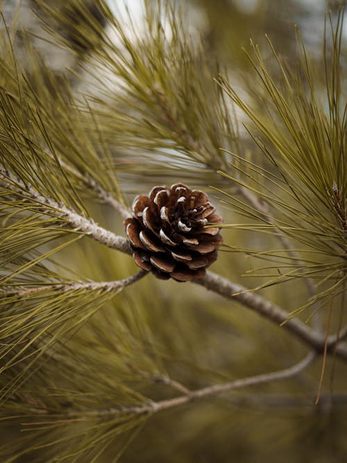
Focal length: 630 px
Input: How far does the pine branch at pixel (205, 391) lie from the point of view of this shot (cm)? Leave out the unit.
Output: 38.0
Input: Give the depth of the spot at (180, 110) relative to the camera. In cm, please. Leave out the unit.
Output: 37.2
Input: Does the gap between the lens and the spot at (200, 218) exceed 10 centimeters?
Output: yep
Input: Based on this photo, what's the distance between the pine branch at pixel (205, 391) and the spot at (176, 78) (cm)? Leave out the unit.
Output: 18.9
Input: between the spot at (176, 78) and the spot at (182, 200) which is further from camera
Output: spot at (176, 78)
Input: Kindly provide the distance between the spot at (182, 200) and the spot at (180, 110). In cm, please. Leave out the unit.
Output: 8.9
